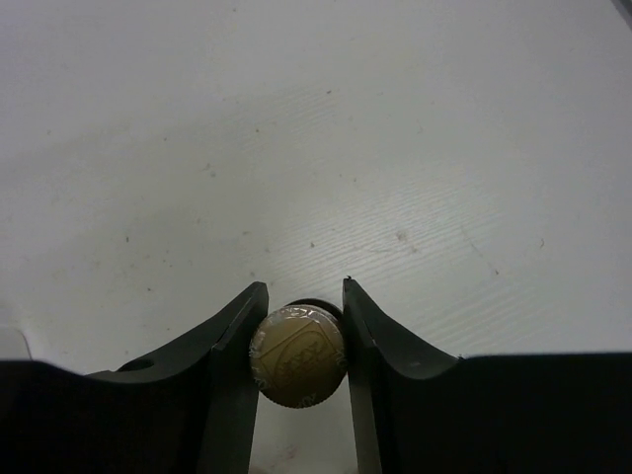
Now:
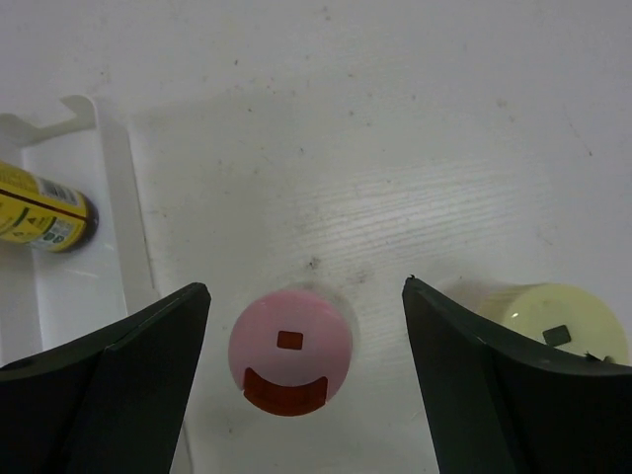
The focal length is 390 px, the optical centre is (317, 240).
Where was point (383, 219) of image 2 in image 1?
hidden
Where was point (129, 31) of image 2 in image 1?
[12, 223]
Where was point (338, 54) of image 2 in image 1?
[229, 212]
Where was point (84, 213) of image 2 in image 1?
out of view
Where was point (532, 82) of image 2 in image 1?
[427, 206]
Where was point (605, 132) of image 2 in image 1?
[507, 247]
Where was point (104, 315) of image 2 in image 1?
out of view
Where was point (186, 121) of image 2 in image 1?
[85, 314]
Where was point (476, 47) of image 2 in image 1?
[366, 179]
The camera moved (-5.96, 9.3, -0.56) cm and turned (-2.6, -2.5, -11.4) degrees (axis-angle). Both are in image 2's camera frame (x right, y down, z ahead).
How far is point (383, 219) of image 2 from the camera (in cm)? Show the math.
In image 1: hidden, so can't triangulate
Estimated depth ≈ 26.0 cm
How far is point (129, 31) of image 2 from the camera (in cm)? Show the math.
In image 1: (12, 223)
Lens distortion: small
With the camera's turn undone = (12, 223) rotated by (2.6, 2.5, 11.4) degrees = (47, 149)
Shift in y = 149 − 31 = 118 px
Pixels from centre = 149 − 240 = -91 px
Depth = (focal length × move down − pixels from centre × move ahead) ÷ shift = (390 × 9.3 − (-91) × (-0.56)) ÷ 118 = (3627 − 50.96) ÷ 118 = 3576.04 ÷ 118 = 30.3 cm
